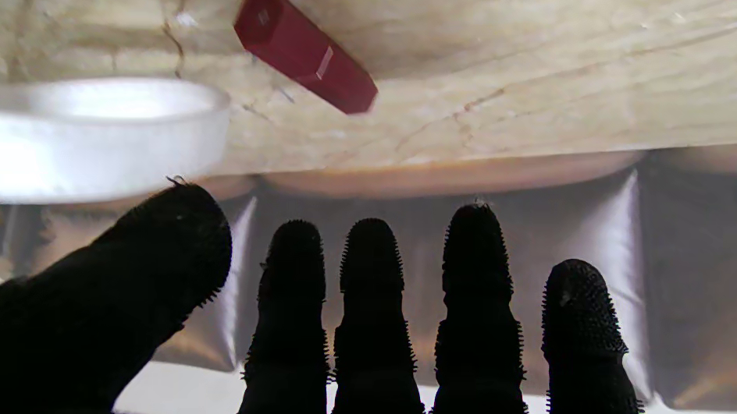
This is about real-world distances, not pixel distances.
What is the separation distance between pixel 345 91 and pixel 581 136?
0.718 feet

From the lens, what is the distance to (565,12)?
16.7 cm

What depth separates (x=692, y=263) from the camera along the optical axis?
343 millimetres

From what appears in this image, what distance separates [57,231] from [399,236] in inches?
18.60

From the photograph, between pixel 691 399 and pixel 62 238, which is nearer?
pixel 691 399

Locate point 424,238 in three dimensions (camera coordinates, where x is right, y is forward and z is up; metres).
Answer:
(0.056, 0.424, -0.032)

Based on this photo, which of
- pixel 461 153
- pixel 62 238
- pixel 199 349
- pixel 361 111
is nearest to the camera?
pixel 361 111

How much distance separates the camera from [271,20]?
0.525 feet

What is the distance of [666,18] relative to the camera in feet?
0.554

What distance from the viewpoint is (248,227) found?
497mm

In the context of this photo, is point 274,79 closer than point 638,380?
Yes

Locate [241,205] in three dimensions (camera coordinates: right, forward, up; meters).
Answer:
(-0.148, 0.509, 0.001)

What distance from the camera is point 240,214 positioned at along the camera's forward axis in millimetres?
507

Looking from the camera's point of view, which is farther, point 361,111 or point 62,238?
point 62,238

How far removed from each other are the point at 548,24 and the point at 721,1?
0.201ft

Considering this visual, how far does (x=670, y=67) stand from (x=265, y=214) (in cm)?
40.0

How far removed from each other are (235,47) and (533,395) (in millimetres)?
350

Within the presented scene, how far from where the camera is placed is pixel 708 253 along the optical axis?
34.1 centimetres

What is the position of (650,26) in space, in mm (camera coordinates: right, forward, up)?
(118, 174, 76)

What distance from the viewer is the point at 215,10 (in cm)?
17.4

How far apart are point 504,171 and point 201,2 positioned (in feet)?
1.031

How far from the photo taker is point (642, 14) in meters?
0.167

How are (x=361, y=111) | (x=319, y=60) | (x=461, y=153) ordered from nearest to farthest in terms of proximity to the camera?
(x=319, y=60) < (x=361, y=111) < (x=461, y=153)
